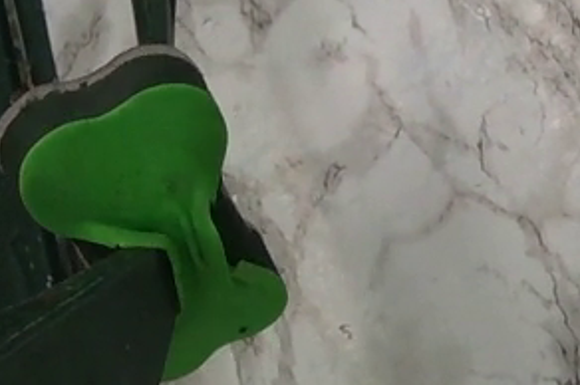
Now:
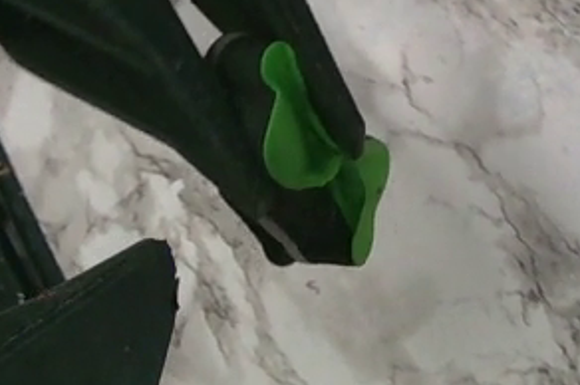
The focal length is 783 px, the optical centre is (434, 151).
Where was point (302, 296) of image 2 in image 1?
[333, 338]
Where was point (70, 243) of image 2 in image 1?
hidden
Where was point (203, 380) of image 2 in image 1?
out of view
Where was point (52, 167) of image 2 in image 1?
hidden
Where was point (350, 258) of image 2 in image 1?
moved
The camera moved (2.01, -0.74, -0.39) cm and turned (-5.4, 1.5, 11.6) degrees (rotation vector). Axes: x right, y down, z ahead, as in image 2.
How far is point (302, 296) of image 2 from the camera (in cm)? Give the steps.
Match in image 1: (333, 338)
Lens distortion: small
With the camera's turn undone = (333, 338) rotated by (5.4, -1.5, -11.6) degrees = (346, 281)
Shift in x = 346 - 302 = 44 px
Pixels from centre = 346 - 434 = -88 px
Depth = (focal length · move right - pixels from centre · move ahead) / shift = (783 · 2.01 - (-88) · (-0.39)) / 44 = (1573.83 - 34.32) / 44 = 1539.51 / 44 = 35.0 cm
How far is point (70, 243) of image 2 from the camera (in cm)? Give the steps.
Match in image 1: hidden, so can't triangulate
Depth by eye ≈ 37.5 cm
